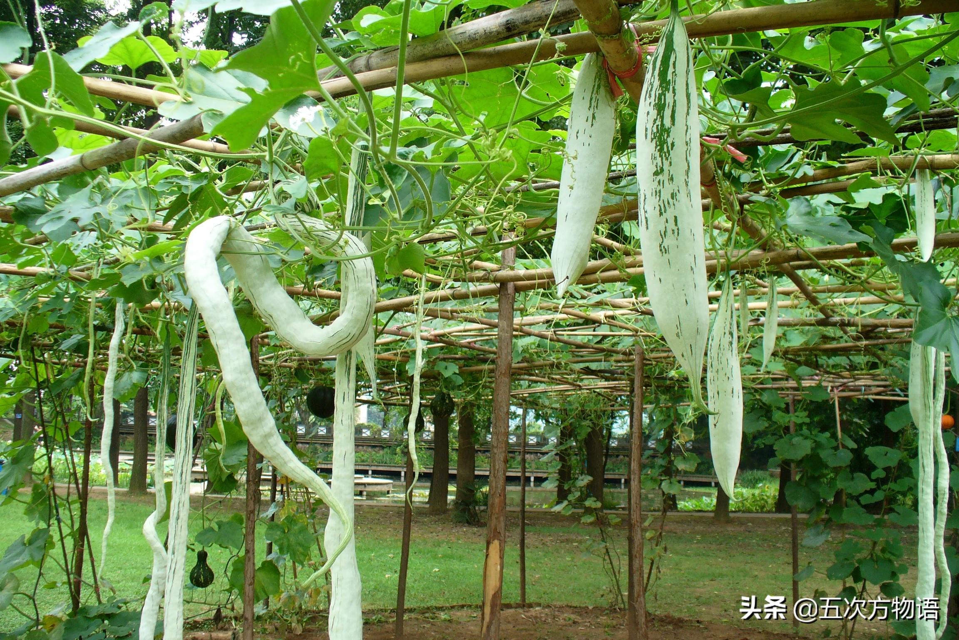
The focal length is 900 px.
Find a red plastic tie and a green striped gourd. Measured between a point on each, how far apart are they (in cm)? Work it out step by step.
Red plastic tie: at (623, 74), depth ≈ 137.8 cm
Green striped gourd: at (583, 171), depth ≈ 136.6 cm
Offset across the image ≈ 16.3 cm
Depth offset = 137.8 - 136.6 = 1.2 cm
Total distance = √(offset across the image² + depth offset²) = √(16.3² + 1.2²) = 16.3 cm
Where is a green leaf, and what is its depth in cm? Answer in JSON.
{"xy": [838, 108], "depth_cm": 164.4}
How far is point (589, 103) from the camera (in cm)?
139.0
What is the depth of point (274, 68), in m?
1.24
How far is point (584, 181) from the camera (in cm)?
136.2
